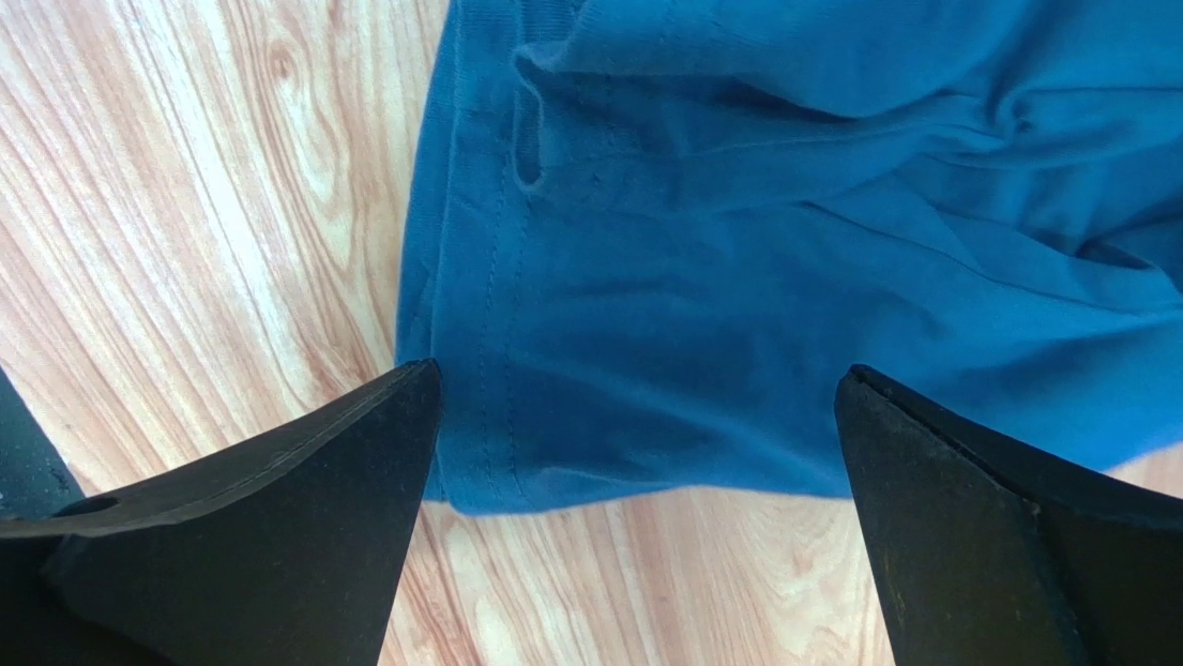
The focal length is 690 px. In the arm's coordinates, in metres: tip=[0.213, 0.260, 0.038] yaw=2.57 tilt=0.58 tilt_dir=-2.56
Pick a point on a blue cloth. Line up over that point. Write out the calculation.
Blue cloth: pixel (925, 148)
Where the gripper would land: (620, 355)
Gap right in the image ≈ 0.068 m
Gap up in the image ≈ 0.046 m
Image right, in the arm's axes = (cos(yaw), sin(yaw)) = (cos(2.57), sin(2.57)) = (-0.841, 0.541)
Image up, in the arm's axes = (-sin(yaw), cos(yaw)) = (-0.541, -0.841)
Move = gap right × image right + gap up × image up = 0.068 × (-0.841, 0.541) + 0.046 × (-0.541, -0.841) = (-0.082, -0.002) m
Target = tip + move = (0.213, 0.260) + (-0.082, -0.002) = (0.131, 0.258) m
Distance to move = √((-0.082)² + (-0.002)²) = 0.082 m
Lined up before moving (within 0.02 m)? 0.082 ≥ 0.02, so no
